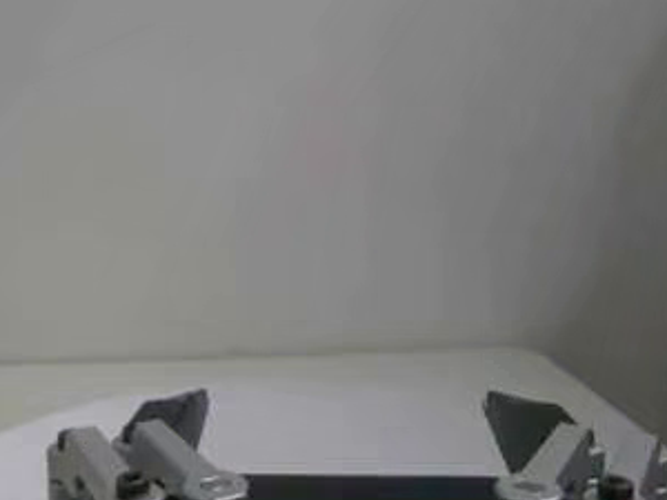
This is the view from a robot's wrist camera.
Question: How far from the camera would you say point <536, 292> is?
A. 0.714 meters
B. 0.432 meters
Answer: A. 0.714 meters

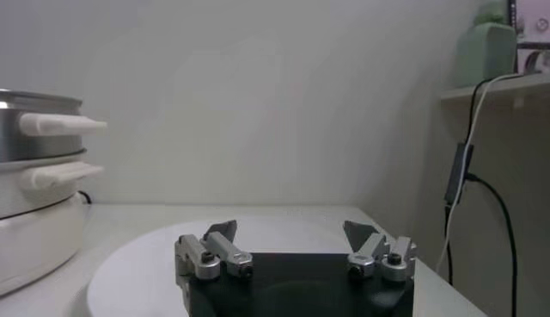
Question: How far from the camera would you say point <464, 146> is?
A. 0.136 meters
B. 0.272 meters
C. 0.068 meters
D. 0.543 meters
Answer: D. 0.543 meters

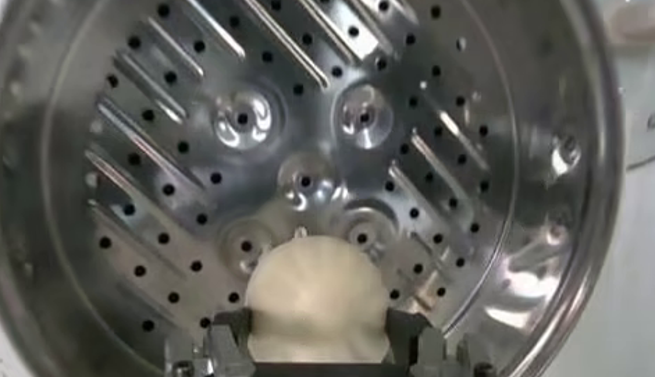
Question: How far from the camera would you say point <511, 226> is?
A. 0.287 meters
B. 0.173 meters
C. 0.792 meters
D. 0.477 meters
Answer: A. 0.287 meters

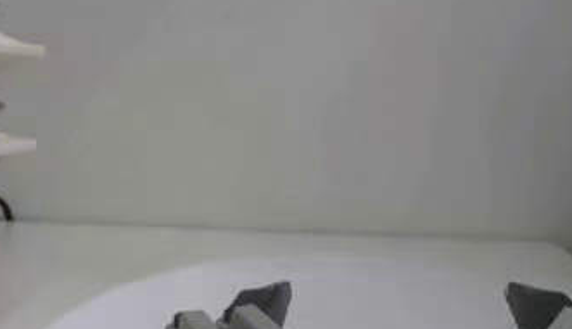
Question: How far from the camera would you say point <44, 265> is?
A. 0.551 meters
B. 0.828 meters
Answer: A. 0.551 meters

